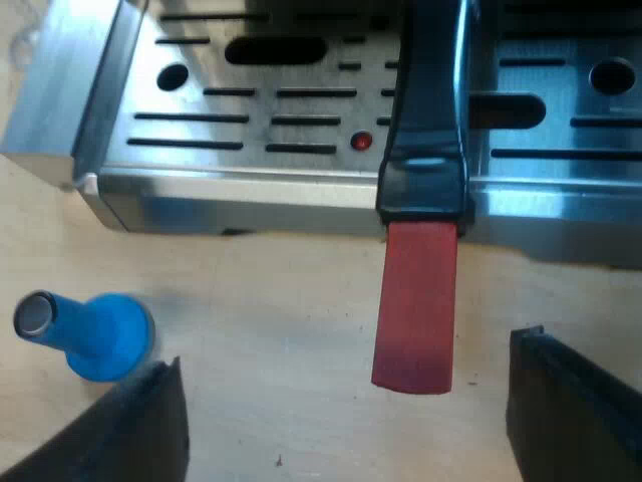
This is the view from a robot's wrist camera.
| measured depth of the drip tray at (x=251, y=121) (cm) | 32 |
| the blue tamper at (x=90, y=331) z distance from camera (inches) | 12 |
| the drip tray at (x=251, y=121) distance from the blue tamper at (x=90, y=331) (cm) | 14 |
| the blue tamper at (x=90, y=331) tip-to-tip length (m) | 0.07 |
